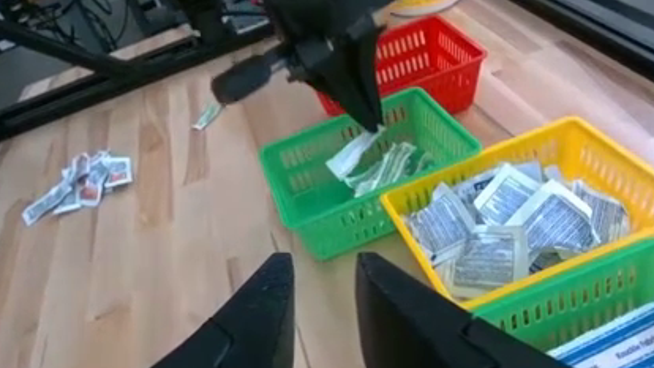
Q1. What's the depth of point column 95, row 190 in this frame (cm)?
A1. About 55.3 cm.

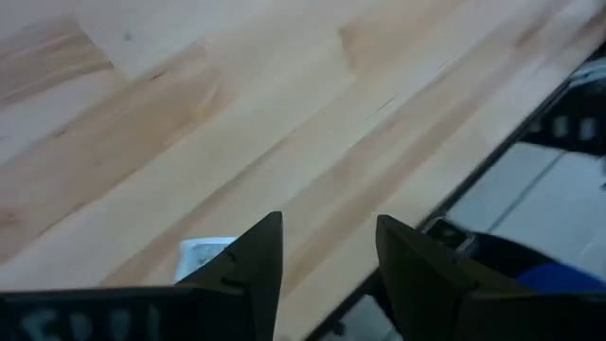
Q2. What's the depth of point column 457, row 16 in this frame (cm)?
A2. About 33.5 cm.

